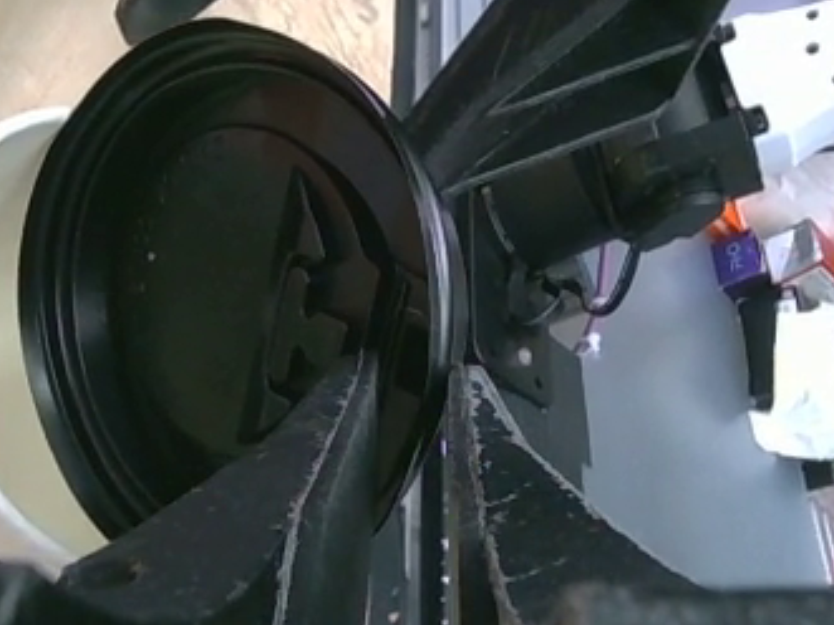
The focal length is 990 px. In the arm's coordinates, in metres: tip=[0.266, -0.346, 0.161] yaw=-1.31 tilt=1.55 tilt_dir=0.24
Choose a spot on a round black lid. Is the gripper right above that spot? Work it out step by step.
Round black lid: pixel (235, 275)
Going straight down, the gripper lands at: (410, 381)
Gap right in the picture ≈ -0.014 m
Gap up in the picture ≈ 0.024 m
Picture right, in the arm's axes = (cos(yaw), sin(yaw)) = (cos(-1.31), sin(-1.31)) = (0.258, -0.966)
Picture up, in the arm's axes = (-sin(yaw), cos(yaw)) = (0.966, 0.258)
Move = gap right × picture right + gap up × picture up = -0.014 × (0.258, -0.966) + 0.024 × (0.966, 0.258) = (0.020, 0.020) m
Target = tip + move = (0.266, -0.346) + (0.020, 0.020) = (0.286, -0.326) m
Distance to move = √(0.020² + 0.020²) = 0.028 m
Lined up (within 0.02 m)? 0.028 ≥ 0.02, so no
